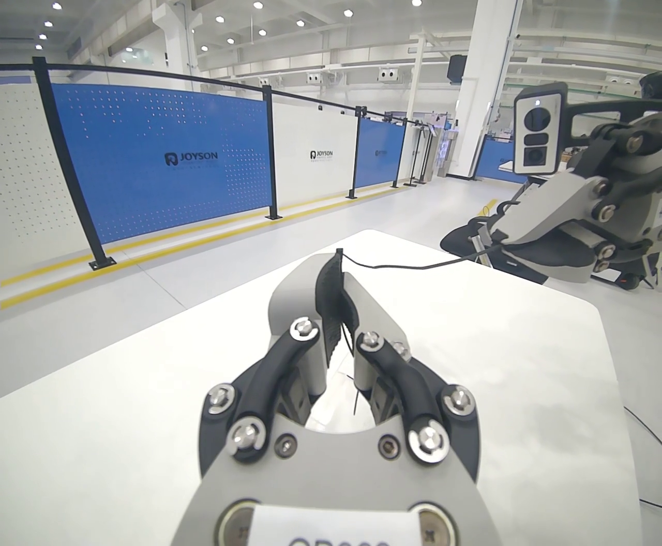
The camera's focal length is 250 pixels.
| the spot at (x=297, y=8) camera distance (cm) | 411.1 |
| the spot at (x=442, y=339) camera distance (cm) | 38.2 |
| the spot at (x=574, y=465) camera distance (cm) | 22.6 |
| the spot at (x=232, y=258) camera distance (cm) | 178.3 |
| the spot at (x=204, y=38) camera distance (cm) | 460.2 |
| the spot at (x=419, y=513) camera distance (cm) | 4.7 |
